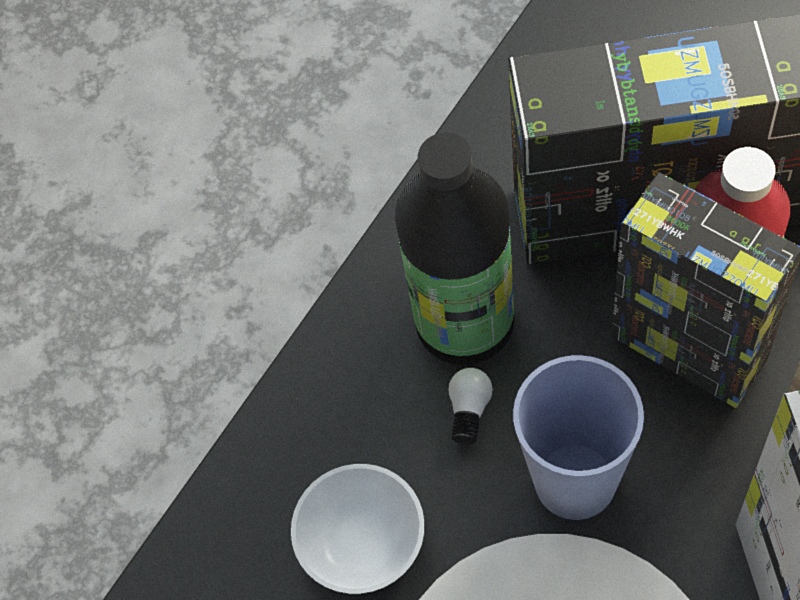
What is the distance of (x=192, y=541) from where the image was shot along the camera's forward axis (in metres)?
0.943

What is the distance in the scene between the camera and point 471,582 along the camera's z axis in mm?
896

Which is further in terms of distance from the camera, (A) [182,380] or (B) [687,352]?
(A) [182,380]

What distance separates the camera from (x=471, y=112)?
107.0 centimetres

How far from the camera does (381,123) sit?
81.97 inches

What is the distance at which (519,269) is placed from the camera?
1009 mm

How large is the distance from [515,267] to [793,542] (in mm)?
308

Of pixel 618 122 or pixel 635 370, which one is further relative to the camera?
pixel 635 370

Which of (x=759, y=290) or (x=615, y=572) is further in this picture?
(x=615, y=572)

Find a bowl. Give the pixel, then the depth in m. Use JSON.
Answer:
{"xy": [357, 528], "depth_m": 0.933}

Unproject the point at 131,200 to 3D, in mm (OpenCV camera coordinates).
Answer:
(-380, -141, 2064)

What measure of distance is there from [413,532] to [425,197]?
0.221 m

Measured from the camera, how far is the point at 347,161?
2.059 meters

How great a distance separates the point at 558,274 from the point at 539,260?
0.053 feet

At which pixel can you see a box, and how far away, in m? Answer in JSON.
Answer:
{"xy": [700, 288], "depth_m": 0.845}

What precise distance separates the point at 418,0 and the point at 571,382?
139.3cm

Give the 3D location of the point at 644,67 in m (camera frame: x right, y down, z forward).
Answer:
(0.148, -0.141, 0.882)

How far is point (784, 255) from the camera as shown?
0.822m

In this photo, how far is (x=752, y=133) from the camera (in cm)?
89.1
